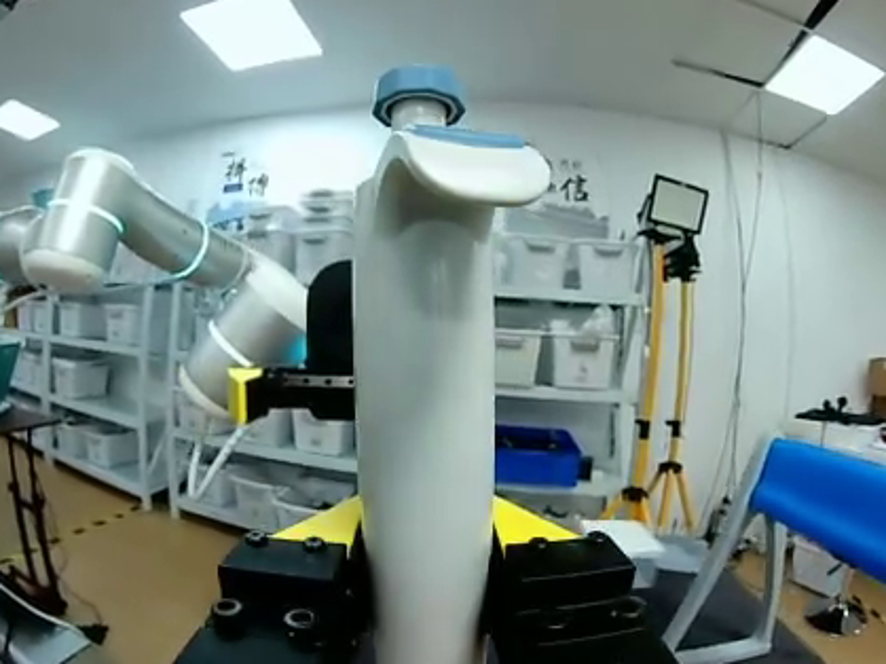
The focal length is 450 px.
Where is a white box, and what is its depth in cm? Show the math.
Location: (517, 345)
Edge pixels: (519, 330), (519, 385)
Span in pixels = 385 - 330 = 55 px
Physical span ≈ 22.9 cm
Distance = focal length · physical span / span in pixels = 450 · 22.9 / 55 = 187.4 cm
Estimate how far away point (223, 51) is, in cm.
189.8
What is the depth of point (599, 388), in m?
1.784
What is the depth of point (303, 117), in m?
2.657
